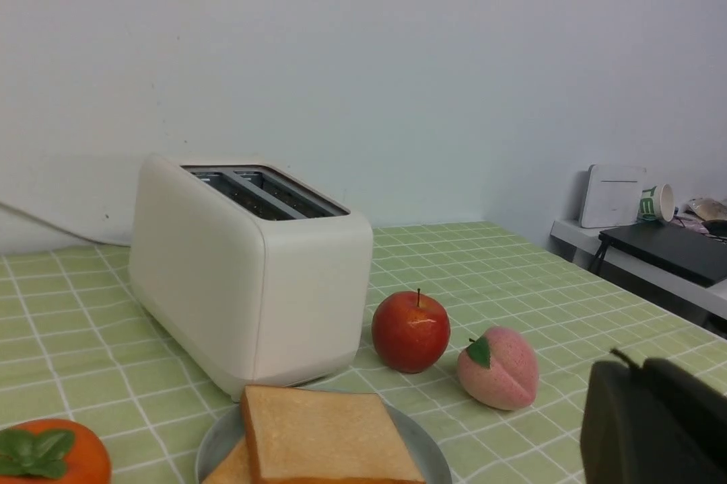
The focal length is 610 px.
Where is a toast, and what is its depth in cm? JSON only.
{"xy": [323, 435], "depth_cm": 43.6}
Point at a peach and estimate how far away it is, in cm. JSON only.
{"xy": [497, 364], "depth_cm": 56.1}
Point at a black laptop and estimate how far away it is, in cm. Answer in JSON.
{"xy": [676, 249], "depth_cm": 126.2}
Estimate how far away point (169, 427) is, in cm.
46.7
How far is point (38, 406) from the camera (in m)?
0.458
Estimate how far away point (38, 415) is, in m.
0.449
